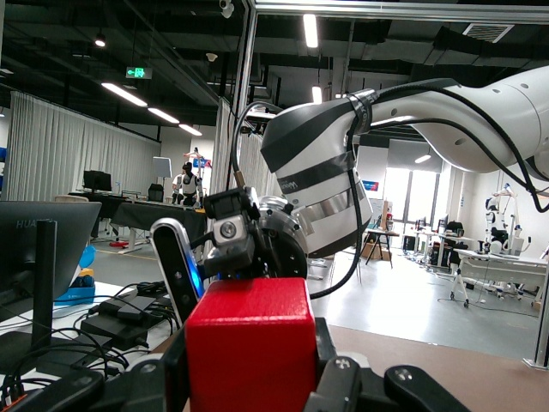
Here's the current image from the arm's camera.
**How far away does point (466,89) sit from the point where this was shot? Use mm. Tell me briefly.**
Approximately 408 millimeters.

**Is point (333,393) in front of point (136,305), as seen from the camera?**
yep

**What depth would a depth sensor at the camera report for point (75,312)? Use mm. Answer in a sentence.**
It's 1097 millimeters away.

